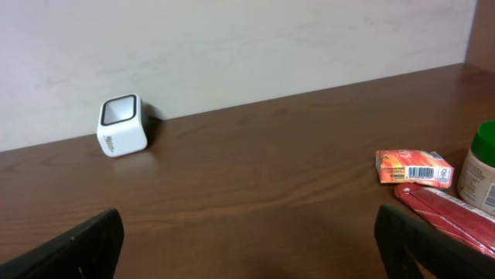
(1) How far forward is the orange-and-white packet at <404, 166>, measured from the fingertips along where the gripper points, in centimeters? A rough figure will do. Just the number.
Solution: 18
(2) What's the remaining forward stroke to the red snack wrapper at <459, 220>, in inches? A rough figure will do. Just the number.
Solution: 4
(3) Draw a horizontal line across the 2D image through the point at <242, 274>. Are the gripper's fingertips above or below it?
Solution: above
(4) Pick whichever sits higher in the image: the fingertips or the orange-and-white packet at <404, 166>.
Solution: the orange-and-white packet at <404, 166>
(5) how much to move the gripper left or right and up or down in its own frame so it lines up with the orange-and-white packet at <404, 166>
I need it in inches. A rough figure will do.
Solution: right 7; down 3
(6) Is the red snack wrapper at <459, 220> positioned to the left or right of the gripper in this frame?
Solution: right
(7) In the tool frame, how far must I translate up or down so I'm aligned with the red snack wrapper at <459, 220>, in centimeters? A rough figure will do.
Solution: down 10
